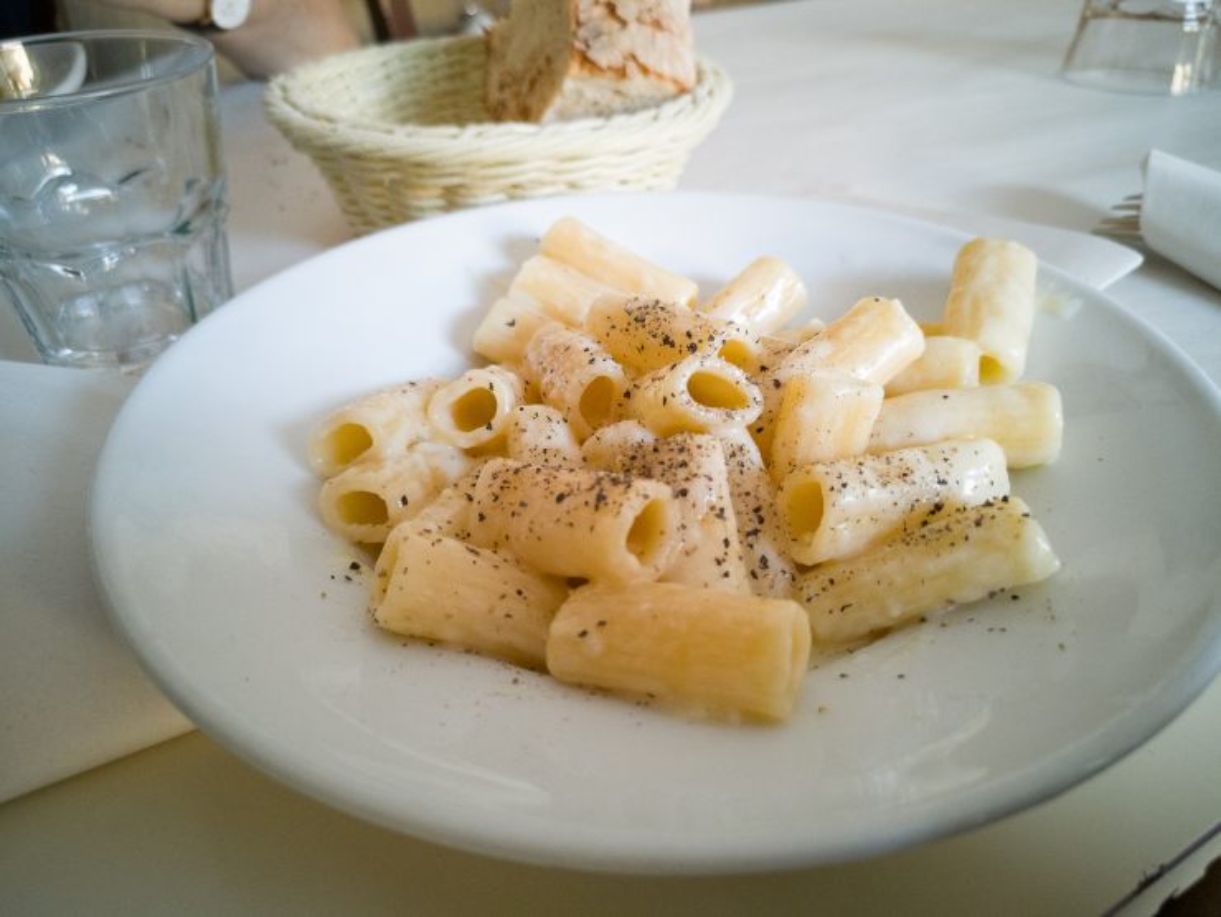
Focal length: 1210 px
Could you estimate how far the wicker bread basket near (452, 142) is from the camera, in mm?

I'd estimate 357 mm.

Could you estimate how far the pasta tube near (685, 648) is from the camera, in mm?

I'd estimate 221 mm.

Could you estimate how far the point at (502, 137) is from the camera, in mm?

I'd estimate 361 mm.

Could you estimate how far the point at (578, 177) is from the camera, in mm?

I'd estimate 380 mm.

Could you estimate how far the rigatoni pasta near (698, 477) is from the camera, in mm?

I'd estimate 251 mm.

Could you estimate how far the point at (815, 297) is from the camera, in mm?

I'd estimate 338 mm.

